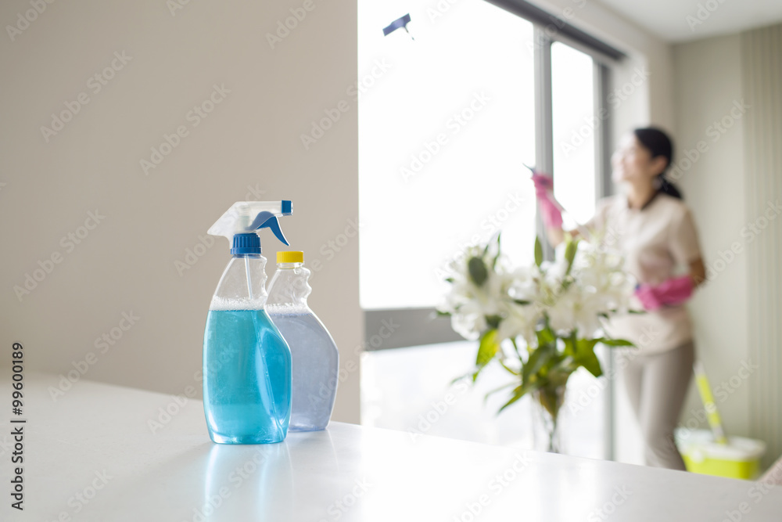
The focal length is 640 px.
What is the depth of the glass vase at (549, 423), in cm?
100.2
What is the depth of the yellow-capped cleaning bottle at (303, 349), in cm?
70.9
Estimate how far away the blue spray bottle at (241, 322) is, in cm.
62.5
